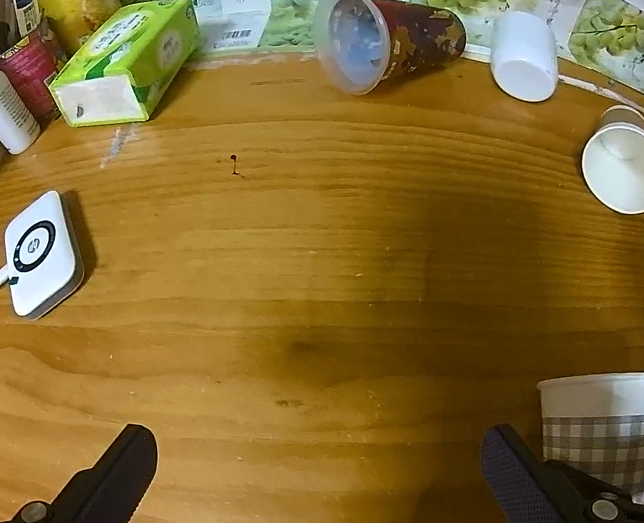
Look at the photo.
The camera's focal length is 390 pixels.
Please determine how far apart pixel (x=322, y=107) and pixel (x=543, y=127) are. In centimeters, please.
The distance of pixel (x=322, y=107) from pixel (x=543, y=127) is about 18.8 centimeters.
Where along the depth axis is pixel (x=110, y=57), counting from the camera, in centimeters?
The range from the camera to pixel (x=110, y=57) is 24.3 centimeters.
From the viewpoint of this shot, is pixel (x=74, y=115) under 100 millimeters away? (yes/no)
No.
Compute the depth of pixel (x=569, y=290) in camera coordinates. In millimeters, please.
The distance between the lens and pixel (x=569, y=290) is 209 millimeters.
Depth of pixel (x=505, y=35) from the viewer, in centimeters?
Pixel (x=505, y=35) lies at roughly 27.7 centimeters from the camera.
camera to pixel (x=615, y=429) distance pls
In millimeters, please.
In this image, the depth of pixel (x=615, y=429) is roughly 117 millimeters.
